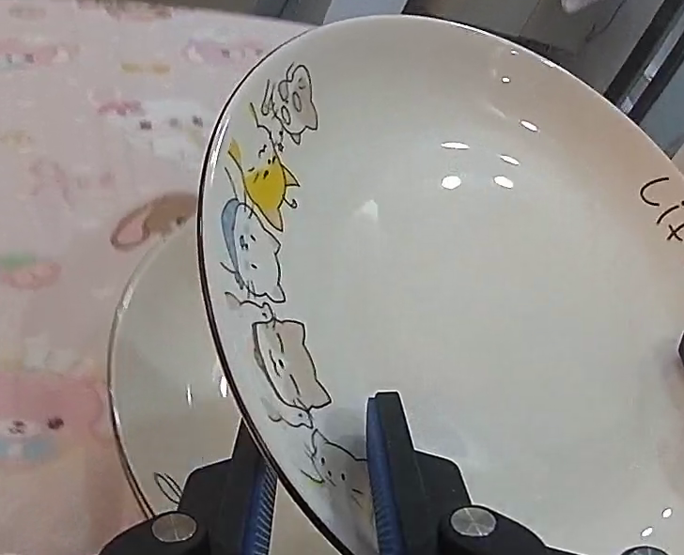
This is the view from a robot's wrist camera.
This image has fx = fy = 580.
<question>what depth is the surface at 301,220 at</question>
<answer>I'd estimate 0.142 m.</answer>
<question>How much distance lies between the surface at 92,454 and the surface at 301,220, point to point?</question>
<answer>Around 0.123 m.</answer>
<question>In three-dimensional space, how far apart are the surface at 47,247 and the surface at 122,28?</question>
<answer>approx 0.231 m</answer>
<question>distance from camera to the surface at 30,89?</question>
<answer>The surface at 30,89 sits about 0.307 m away.</answer>
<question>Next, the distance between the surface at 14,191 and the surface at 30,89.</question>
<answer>approx 0.095 m</answer>
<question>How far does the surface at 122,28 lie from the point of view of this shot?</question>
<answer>It's about 0.388 m away.</answer>
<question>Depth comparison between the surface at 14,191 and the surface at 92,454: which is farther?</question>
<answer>The surface at 14,191 lies farther out.</answer>
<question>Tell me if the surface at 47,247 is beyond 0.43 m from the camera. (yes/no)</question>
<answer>no</answer>
